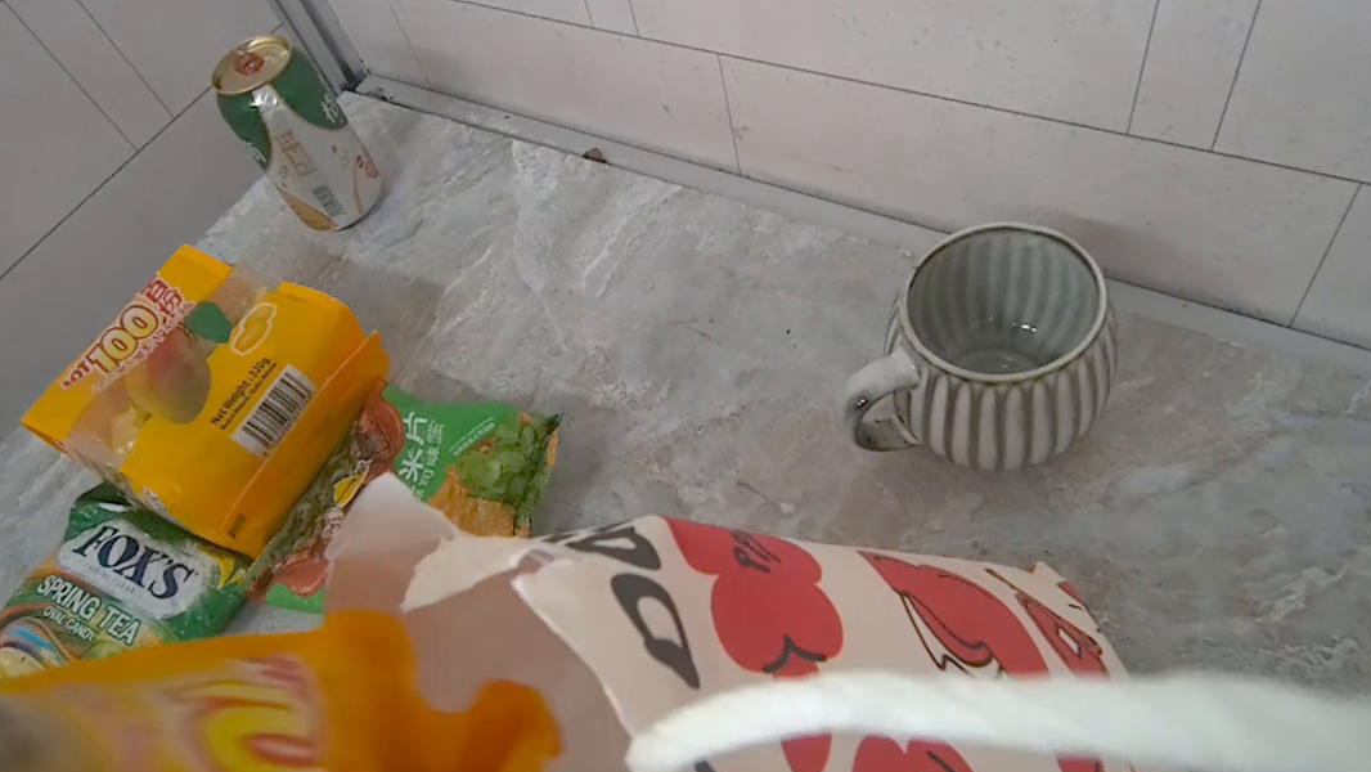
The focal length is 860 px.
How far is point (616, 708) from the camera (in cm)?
10.9
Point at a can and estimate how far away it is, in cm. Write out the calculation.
Location: (281, 110)
Opposite edges: (259, 161), (338, 102)
Size in the image = √((338 − 259)² + (161 − 102)²) = 99 px
True size ≈ 6.3 cm
Depth = focal length × true size ÷ size in the image = 860 × 6.3 ÷ 99 = 54.7 cm
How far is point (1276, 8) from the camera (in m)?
0.347
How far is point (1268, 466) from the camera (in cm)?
39.3
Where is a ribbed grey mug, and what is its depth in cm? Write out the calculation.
Location: (1010, 270)
Opposite edges: (965, 465), (1007, 222)
Size in the image = √((1007 − 965)² + (465 − 222)²) = 247 px
True size ≈ 11.0 cm
Depth = focal length × true size ÷ size in the image = 860 × 11.0 ÷ 247 = 38.3 cm
